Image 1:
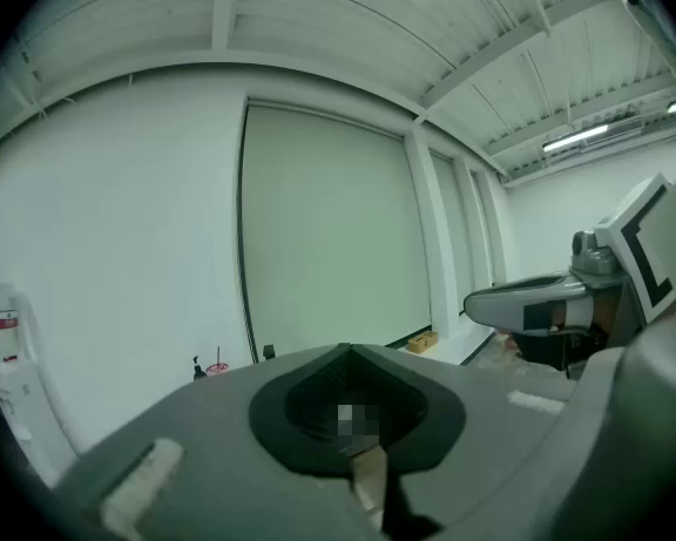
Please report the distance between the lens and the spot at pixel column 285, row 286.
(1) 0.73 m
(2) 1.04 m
(2) 1.04 m
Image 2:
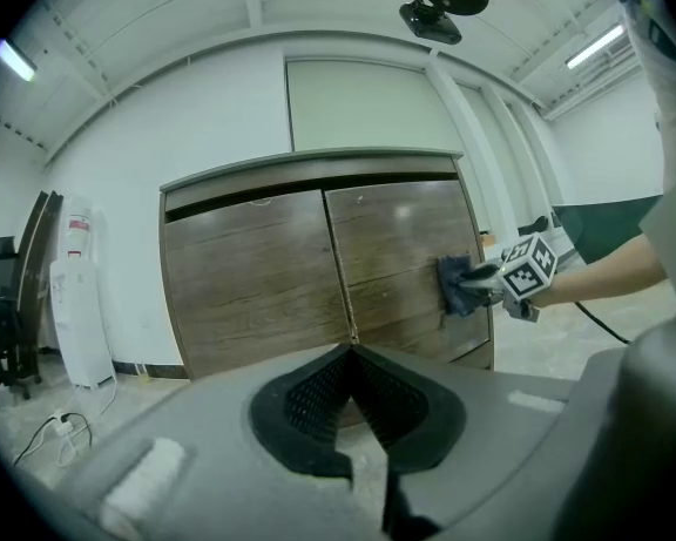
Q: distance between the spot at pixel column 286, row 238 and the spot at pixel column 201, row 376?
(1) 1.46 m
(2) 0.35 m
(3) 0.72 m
(2) 0.35 m
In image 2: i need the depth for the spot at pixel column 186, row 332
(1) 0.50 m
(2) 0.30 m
(2) 0.30 m
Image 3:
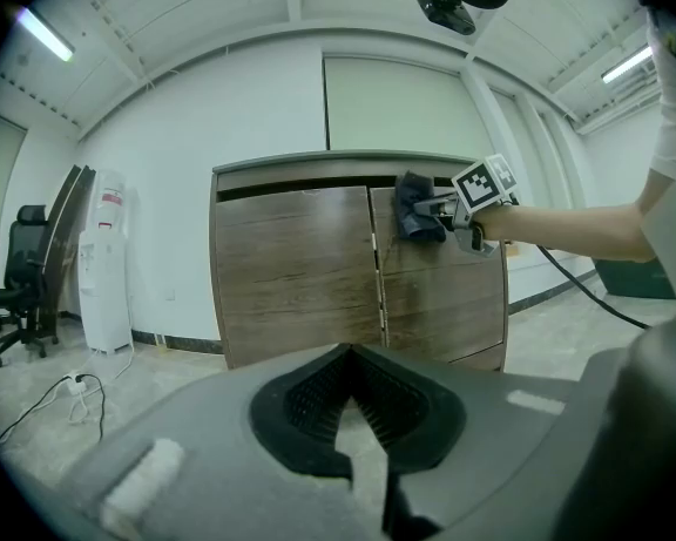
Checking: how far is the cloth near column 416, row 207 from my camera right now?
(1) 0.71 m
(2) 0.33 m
(2) 0.33 m
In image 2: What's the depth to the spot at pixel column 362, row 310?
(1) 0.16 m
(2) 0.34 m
(2) 0.34 m
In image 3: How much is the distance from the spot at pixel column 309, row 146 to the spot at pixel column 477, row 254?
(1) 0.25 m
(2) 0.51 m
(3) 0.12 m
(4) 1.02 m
(4) 1.02 m
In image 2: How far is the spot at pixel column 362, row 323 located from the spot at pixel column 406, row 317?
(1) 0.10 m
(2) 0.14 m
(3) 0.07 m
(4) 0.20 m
(1) 0.10 m
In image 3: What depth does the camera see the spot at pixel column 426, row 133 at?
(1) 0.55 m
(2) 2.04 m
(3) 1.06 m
(3) 1.06 m
